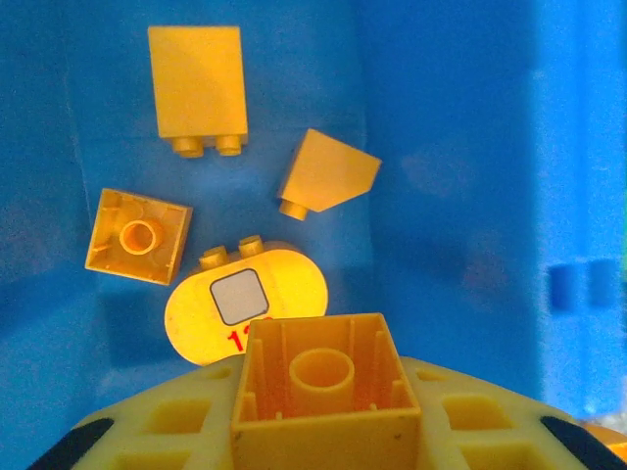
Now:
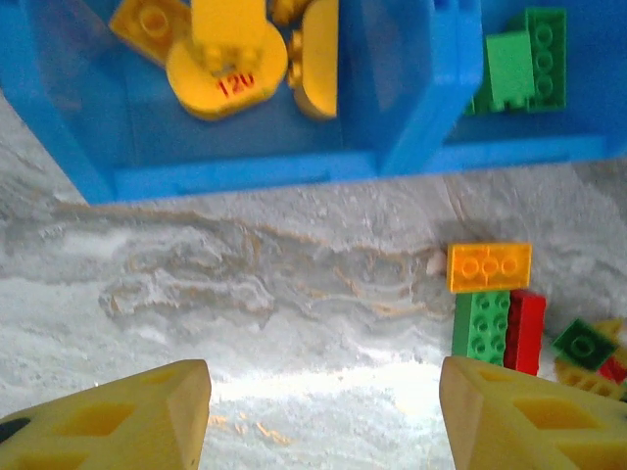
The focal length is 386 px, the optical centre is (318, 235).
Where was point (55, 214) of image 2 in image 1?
hidden
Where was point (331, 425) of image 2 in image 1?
out of view
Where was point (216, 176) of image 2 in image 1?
hidden
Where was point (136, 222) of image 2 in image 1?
hidden
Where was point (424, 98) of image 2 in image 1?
hidden
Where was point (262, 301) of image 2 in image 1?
out of view
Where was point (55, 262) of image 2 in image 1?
out of view
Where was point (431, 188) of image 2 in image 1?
hidden
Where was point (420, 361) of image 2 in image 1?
out of view
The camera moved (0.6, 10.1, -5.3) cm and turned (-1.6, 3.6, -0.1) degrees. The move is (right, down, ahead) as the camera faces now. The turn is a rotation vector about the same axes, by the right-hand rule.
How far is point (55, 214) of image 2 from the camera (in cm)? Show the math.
In image 1: hidden, so can't triangulate
Depth: about 21.9 cm
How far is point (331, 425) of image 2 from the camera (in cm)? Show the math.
In image 1: out of view, so can't triangulate
Depth: about 27.7 cm
